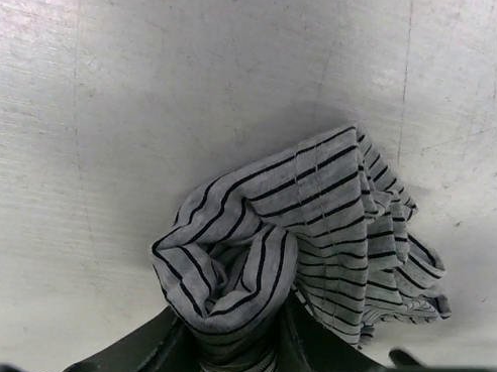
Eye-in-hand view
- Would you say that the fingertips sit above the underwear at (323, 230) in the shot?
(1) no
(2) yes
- 1
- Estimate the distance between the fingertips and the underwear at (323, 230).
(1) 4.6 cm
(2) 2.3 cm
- 1
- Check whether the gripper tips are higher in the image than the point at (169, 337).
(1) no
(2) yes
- 2
